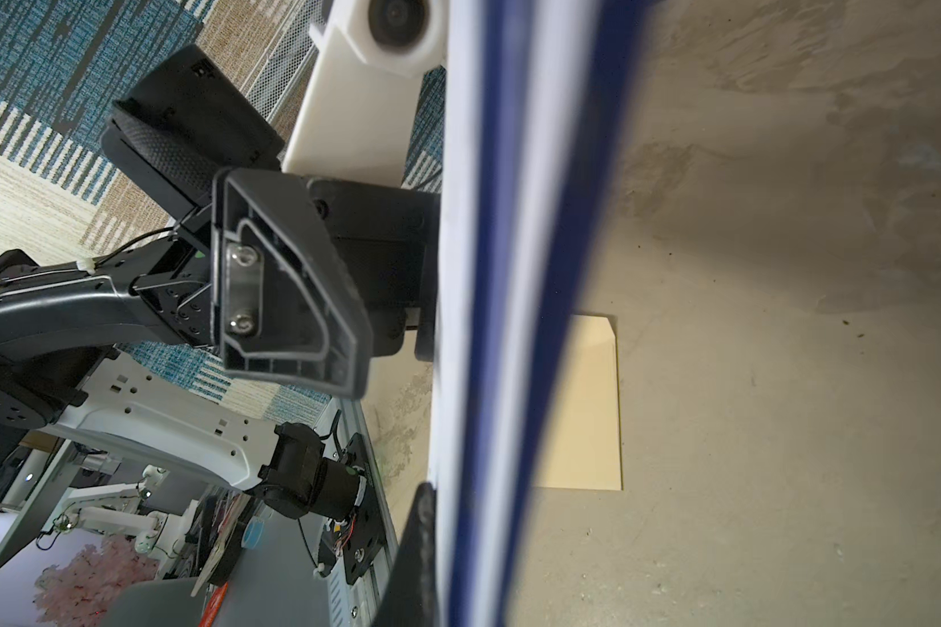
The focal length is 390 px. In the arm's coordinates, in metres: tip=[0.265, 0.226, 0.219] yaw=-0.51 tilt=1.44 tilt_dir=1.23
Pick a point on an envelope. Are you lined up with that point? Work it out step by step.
Envelope: pixel (589, 405)
Going straight down, the gripper lands: below the picture
Error right in the picture ≈ -0.056 m
Error up in the picture ≈ 0.147 m
Picture right, in the arm's axes = (cos(yaw), sin(yaw)) = (cos(-0.51), sin(-0.51)) = (0.873, -0.488)
Picture up, in the arm's axes = (-sin(yaw), cos(yaw)) = (0.488, 0.873)
Move = error right * picture right + error up * picture up = -0.056 * (0.873, -0.488) + 0.147 * (0.488, 0.873) = (0.023, 0.156) m
Goal = tip + move = (0.265, 0.226) + (0.023, 0.156) = (0.288, 0.382) m
Distance to move = sqrt(0.023^2 + 0.156^2) = 0.158 m
Lined up (within 0.02 m)? 0.158 >= 0.02, so no
